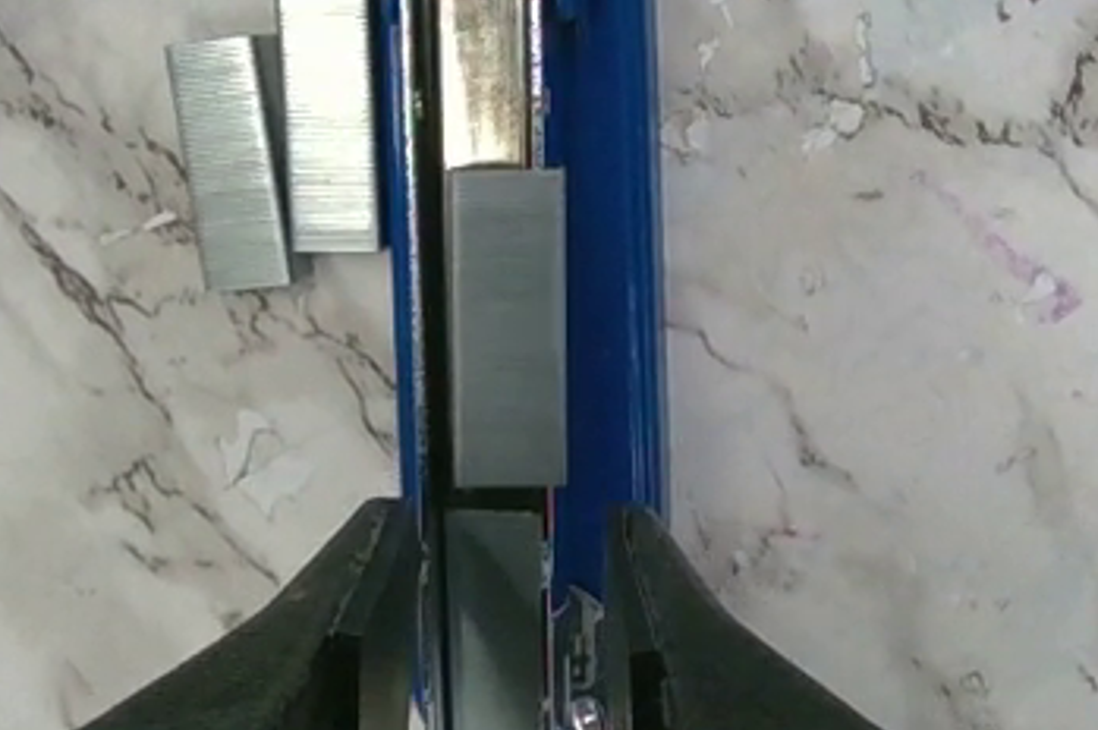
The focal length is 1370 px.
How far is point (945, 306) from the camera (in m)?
0.176
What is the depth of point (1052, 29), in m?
0.166
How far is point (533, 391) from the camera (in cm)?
15.2
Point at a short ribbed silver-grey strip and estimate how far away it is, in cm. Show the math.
Location: (218, 73)
Edges: (214, 42), (243, 286)
Span in pixels = √((243 - 214)² + (286 - 42)²) = 246 px
Physical span ≈ 3.2 cm
Depth = focal length · physical span / span in pixels = 1370 · 3.2 / 246 = 17.8 cm
